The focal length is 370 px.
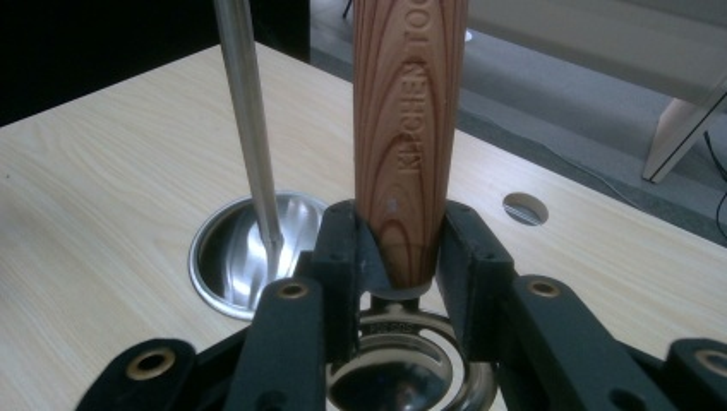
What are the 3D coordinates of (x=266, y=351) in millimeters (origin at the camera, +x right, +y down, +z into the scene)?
(-14, 22, 55)

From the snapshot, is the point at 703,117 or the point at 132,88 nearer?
the point at 132,88

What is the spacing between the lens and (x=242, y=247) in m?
0.334

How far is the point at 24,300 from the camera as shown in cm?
29.3

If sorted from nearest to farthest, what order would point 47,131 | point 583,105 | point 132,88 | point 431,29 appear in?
1. point 431,29
2. point 47,131
3. point 132,88
4. point 583,105

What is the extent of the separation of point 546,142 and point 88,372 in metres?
1.748

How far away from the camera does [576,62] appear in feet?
4.567

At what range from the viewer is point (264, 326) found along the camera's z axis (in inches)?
2.38

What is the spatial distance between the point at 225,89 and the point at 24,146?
229 mm

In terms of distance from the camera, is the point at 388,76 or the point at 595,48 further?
the point at 595,48

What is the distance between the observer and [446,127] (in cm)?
8.7

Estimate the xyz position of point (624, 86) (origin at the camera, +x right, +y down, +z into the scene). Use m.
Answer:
(1.440, -0.653, 2.031)

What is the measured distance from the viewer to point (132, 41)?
3.482 feet

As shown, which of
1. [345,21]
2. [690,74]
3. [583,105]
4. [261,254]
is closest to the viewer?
[261,254]

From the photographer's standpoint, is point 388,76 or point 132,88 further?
point 132,88

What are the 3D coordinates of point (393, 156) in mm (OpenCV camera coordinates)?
(7, -11, 86)

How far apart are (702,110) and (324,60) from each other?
5.243ft

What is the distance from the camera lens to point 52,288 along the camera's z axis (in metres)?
0.301

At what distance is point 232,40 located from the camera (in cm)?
20.2

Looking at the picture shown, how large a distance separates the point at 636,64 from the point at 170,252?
1580 millimetres

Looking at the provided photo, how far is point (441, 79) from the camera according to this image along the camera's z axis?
0.082 m

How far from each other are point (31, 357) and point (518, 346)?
1.122ft

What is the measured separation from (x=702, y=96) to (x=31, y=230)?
1.766m
